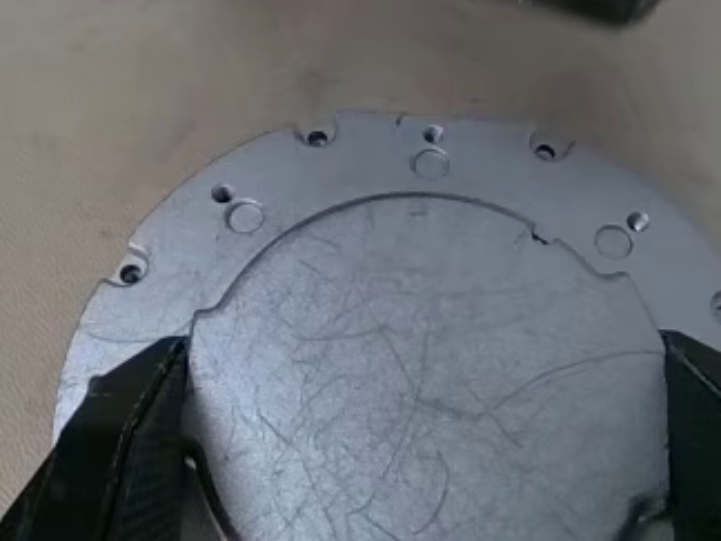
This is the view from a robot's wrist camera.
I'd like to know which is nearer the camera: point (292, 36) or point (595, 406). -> point (595, 406)
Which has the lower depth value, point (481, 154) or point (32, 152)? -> point (481, 154)
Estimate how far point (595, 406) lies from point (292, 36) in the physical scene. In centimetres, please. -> 10.7 centimeters
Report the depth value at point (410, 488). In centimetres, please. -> 9.5 centimeters
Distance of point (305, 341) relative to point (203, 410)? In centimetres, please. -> 1.4 centimeters
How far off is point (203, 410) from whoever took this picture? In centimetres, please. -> 10.0 centimeters
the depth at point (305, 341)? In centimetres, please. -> 10.3 centimeters
